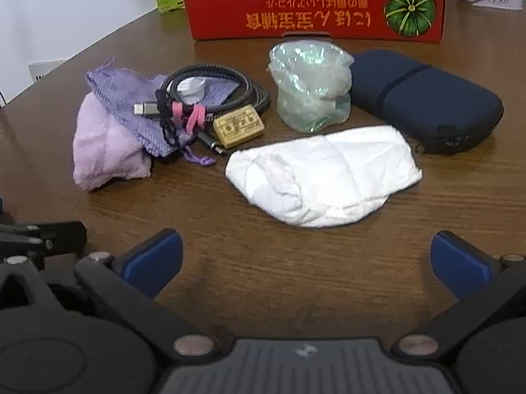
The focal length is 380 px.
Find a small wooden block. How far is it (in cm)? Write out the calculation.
Position in the image: (239, 126)
Edge pixels: (217, 136), (260, 116)
Apparent size = √((260 - 217)² + (136 - 116)²) = 47 px
Actual size ≈ 3.3 cm
Depth = focal length × actual size / apparent size = 380 × 3.3 / 47 = 26.7 cm
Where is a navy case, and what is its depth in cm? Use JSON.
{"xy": [445, 112], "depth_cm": 24.1}
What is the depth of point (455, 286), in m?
0.108
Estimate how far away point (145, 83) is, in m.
0.303
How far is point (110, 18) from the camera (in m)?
0.914
